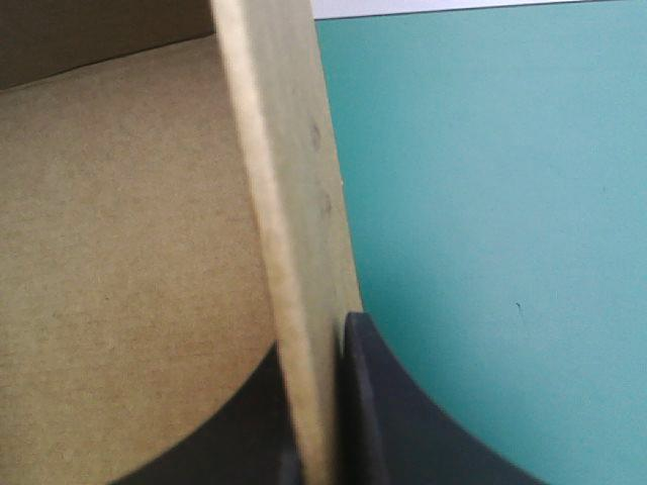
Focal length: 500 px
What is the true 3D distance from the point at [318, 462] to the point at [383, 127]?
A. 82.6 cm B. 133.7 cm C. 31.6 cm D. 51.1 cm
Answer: C. 31.6 cm
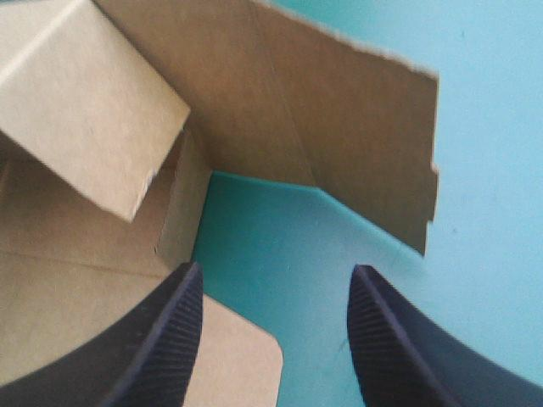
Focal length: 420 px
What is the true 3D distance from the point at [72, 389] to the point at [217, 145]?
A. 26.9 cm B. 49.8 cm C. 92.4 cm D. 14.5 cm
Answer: A. 26.9 cm
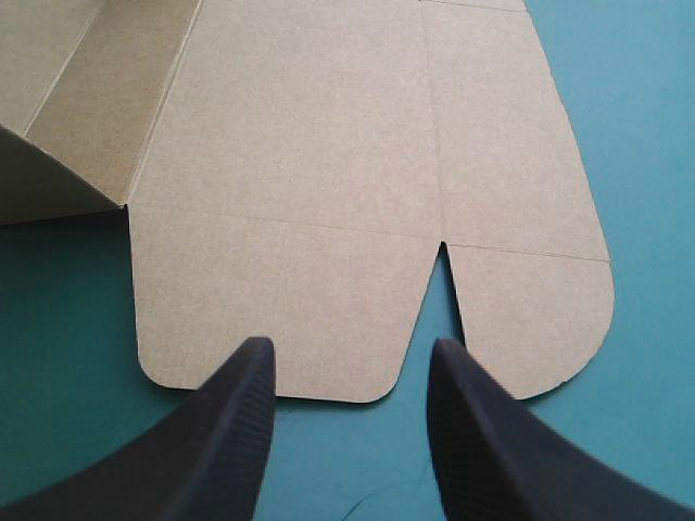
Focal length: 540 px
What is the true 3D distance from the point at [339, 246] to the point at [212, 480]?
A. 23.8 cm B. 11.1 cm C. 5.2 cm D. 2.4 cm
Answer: A. 23.8 cm
